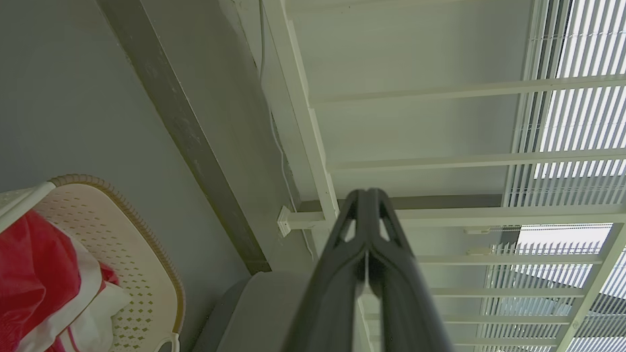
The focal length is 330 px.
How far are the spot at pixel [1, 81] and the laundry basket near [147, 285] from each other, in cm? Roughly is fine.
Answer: 33 cm
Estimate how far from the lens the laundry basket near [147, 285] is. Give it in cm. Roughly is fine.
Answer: 53 cm
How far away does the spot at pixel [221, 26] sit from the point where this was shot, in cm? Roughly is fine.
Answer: 82 cm
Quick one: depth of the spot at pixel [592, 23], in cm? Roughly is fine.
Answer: 70 cm
